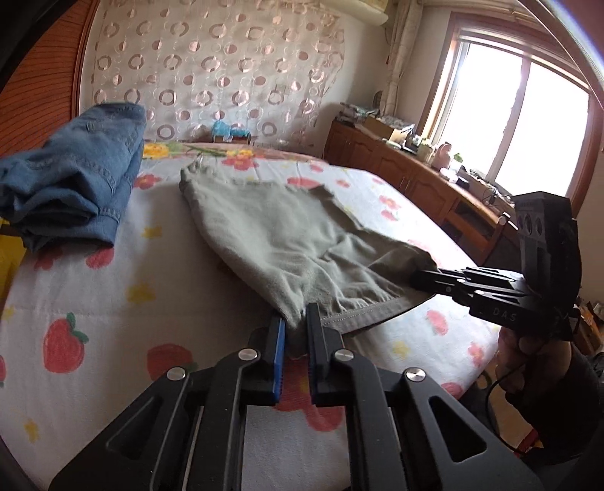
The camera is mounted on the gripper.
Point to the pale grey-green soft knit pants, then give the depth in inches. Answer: (286,241), 8 inches
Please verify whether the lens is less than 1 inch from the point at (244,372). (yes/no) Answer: no
